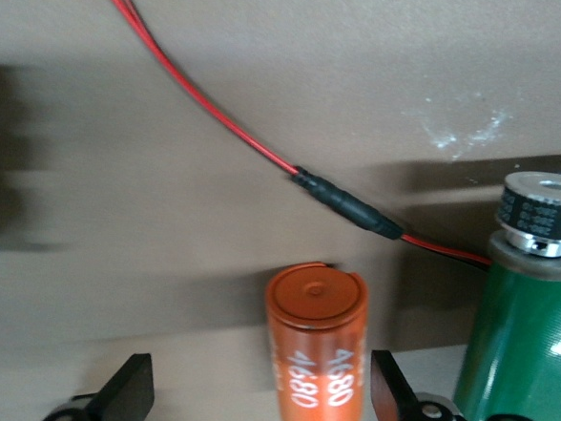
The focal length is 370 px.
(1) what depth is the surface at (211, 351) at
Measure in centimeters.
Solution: 20.0 cm
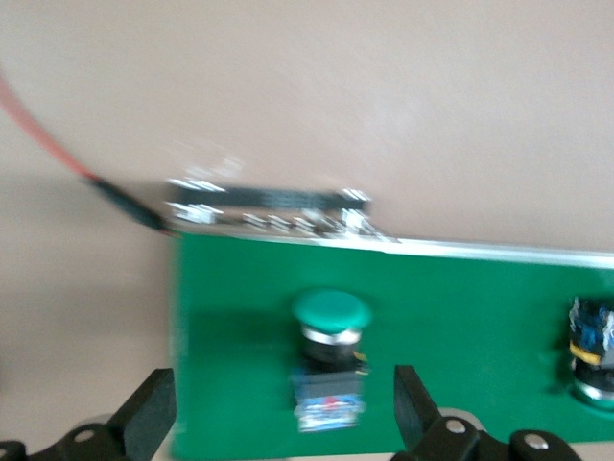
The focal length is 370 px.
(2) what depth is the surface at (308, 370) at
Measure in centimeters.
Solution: 22.2 cm
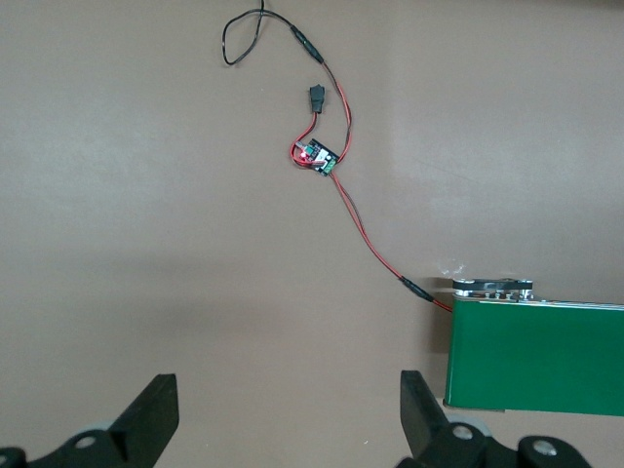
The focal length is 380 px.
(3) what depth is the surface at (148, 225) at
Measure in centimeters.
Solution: 57.1 cm
